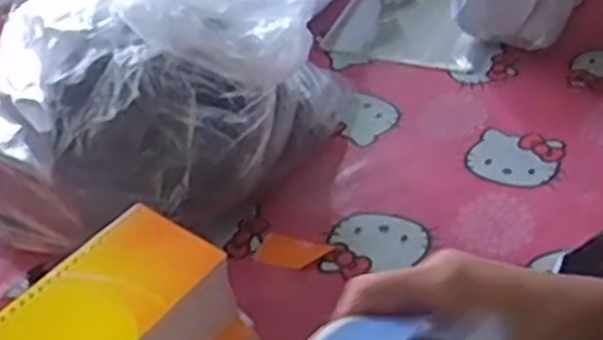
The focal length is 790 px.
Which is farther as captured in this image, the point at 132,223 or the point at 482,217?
the point at 482,217

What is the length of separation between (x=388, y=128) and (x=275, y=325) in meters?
0.231

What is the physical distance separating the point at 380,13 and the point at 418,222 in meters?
0.407

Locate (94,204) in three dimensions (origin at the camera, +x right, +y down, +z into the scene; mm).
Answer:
(-148, 24, 594)

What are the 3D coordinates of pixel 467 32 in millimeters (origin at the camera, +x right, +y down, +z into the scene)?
(175, -145, 816)

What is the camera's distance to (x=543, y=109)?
72.1 centimetres

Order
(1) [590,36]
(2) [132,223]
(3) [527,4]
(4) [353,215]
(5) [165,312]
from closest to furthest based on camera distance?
(5) [165,312] → (2) [132,223] → (4) [353,215] → (3) [527,4] → (1) [590,36]

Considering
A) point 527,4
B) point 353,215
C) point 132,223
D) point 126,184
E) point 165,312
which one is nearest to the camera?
point 165,312

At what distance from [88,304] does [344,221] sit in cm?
24.4

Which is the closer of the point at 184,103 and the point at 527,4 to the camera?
the point at 184,103

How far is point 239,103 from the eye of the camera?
0.621 meters

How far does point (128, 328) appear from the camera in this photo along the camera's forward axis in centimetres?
47.0

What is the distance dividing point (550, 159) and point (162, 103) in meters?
0.334

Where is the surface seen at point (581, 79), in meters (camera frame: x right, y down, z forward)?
(0.275, -0.088, 0.752)

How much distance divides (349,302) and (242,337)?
190 millimetres

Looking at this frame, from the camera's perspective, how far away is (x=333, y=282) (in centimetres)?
61.8

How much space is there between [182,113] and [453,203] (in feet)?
0.767

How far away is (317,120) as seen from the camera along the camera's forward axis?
714mm

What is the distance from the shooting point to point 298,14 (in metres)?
0.637

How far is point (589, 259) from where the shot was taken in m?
0.593

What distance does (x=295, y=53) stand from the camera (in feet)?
2.084

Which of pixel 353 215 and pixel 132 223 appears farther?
pixel 353 215

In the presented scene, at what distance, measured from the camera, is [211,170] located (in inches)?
23.73
